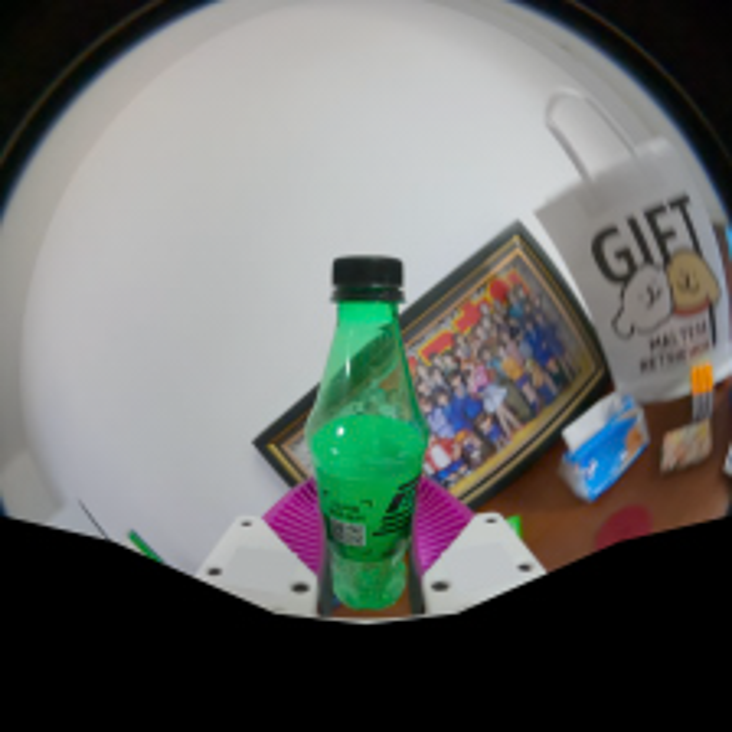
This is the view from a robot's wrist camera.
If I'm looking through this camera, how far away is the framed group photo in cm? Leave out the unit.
43.8
